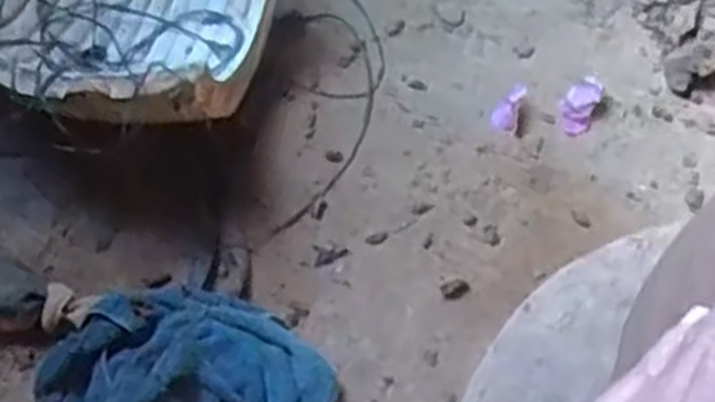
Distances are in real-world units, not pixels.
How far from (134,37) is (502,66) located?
402 millimetres

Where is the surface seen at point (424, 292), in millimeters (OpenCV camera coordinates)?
(63, 87, 911)

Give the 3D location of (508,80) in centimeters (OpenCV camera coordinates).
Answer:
(16.2, -13.0, 104.2)

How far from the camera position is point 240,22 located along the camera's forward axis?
39.05 inches

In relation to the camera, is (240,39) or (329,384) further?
(240,39)

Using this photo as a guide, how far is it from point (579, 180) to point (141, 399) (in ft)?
1.577

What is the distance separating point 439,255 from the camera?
3.058 feet

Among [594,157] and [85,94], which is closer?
[85,94]

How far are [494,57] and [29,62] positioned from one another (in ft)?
1.612

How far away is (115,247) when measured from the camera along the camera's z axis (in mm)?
935

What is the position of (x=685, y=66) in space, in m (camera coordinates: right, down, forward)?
(0.348, -0.143, 1.039)

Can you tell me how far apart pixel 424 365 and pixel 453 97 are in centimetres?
30.6

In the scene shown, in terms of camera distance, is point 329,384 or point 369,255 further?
point 369,255

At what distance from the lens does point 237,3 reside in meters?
1.001

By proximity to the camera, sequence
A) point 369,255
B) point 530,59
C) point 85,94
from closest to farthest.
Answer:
point 85,94, point 369,255, point 530,59

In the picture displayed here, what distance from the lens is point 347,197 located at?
0.963m

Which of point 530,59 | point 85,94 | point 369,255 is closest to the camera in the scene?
point 85,94

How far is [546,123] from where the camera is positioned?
102.0 cm

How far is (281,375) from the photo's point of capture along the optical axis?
82.1cm

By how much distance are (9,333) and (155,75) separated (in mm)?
276

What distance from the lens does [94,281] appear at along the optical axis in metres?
0.912

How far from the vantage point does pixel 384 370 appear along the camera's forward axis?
0.876 metres

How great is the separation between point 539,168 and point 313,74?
25.7 centimetres
